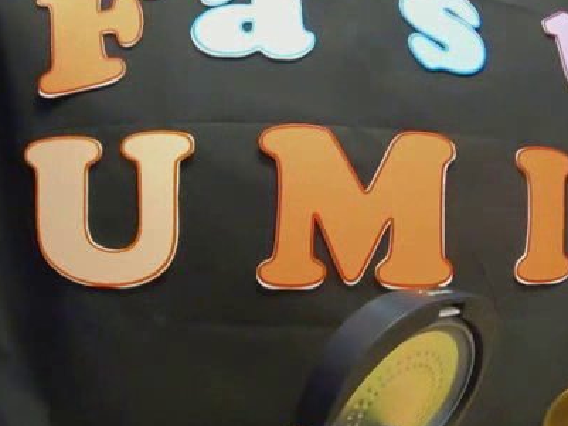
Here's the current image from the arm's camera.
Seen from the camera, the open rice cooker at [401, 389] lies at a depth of 38.4 centimetres.
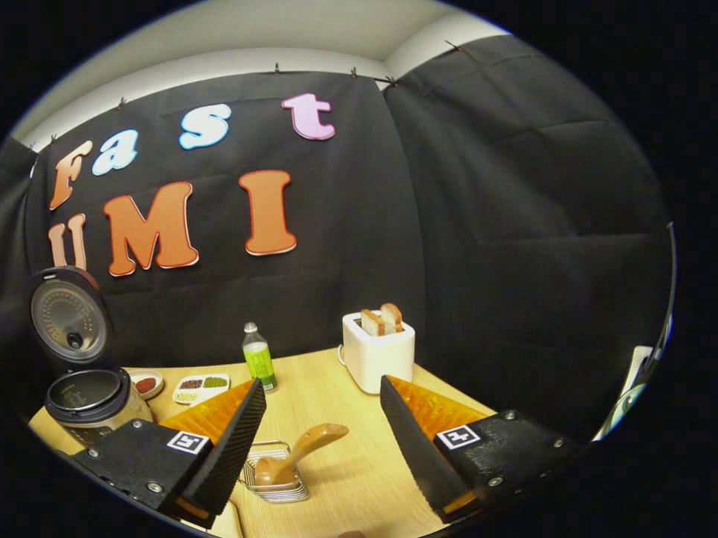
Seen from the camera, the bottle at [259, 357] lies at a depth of 47.6 centimetres.
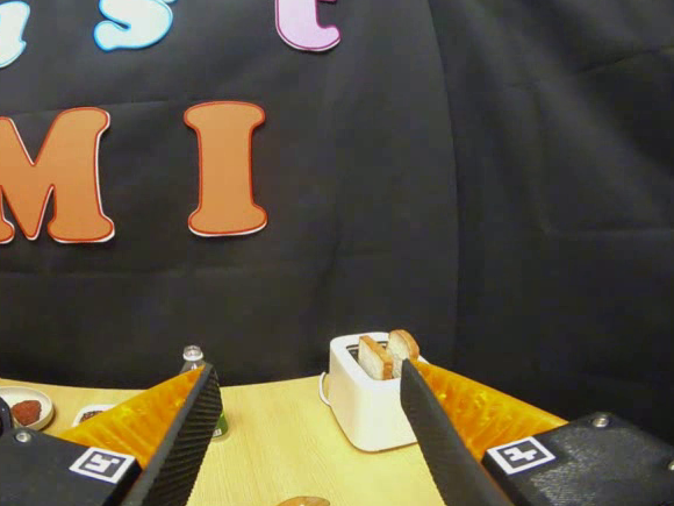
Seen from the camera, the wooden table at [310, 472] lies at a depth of 47.1 centimetres.
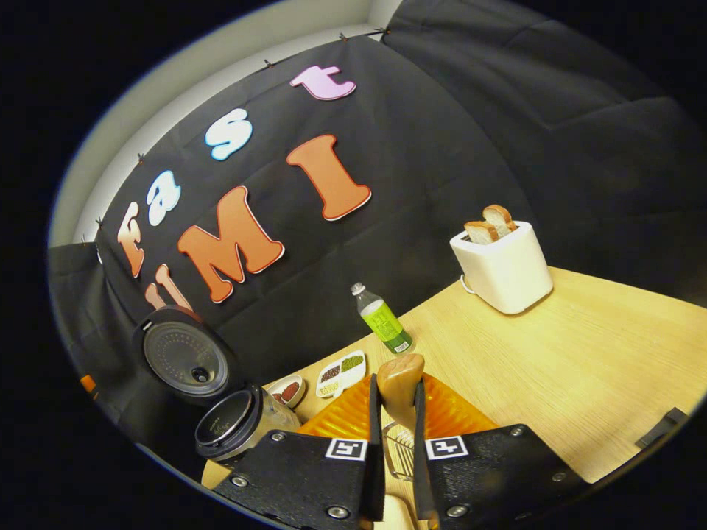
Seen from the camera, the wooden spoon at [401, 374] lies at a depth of 11.4 centimetres.
